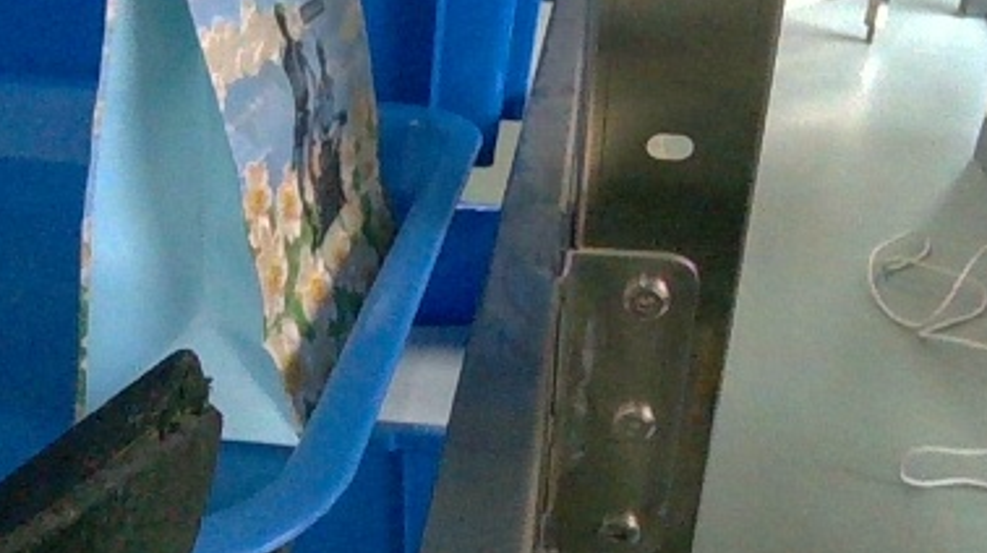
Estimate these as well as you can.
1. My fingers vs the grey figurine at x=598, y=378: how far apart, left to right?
I'd need a view that shows the grey figurine, and this one doesn't.
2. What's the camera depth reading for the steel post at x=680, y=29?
about 26.4 centimeters
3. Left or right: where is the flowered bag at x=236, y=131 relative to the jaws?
left
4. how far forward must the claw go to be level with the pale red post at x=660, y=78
I don't see a pale red post.
